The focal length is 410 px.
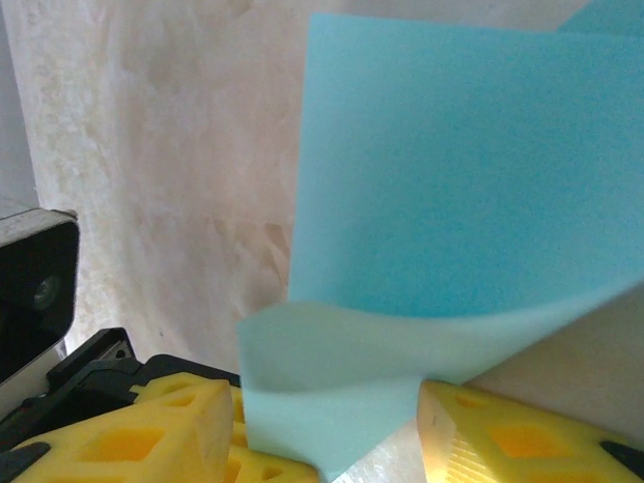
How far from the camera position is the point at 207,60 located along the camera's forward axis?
0.144 meters

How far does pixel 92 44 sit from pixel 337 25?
20.5cm

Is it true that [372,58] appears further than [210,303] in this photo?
No

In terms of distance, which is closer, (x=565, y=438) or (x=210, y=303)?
(x=565, y=438)

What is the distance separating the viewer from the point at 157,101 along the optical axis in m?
0.183

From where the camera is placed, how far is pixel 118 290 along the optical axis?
293 millimetres

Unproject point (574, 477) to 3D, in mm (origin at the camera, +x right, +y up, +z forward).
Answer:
(36, -34, 57)

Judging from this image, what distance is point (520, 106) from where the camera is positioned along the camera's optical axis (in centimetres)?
6.7

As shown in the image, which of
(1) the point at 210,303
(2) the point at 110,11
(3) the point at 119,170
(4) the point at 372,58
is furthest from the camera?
(3) the point at 119,170

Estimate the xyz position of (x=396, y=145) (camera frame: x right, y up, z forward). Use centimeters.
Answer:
(1.5, 2.0, 8.4)

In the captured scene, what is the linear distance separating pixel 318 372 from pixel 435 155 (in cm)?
5.4

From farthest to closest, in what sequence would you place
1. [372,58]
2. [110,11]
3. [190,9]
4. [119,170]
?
[119,170] > [110,11] > [190,9] > [372,58]

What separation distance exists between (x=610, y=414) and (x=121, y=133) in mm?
242

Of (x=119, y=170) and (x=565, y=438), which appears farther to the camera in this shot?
(x=119, y=170)

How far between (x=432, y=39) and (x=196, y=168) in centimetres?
11.4

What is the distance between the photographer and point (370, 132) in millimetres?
89

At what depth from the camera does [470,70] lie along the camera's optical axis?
72 mm

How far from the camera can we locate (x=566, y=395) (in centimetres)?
7.2

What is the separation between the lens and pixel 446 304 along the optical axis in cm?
8.1

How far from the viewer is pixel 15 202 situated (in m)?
0.119

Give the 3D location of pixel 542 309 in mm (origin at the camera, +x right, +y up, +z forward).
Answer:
(38, -12, 70)

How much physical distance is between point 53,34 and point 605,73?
36.3cm

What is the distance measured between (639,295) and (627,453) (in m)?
0.024
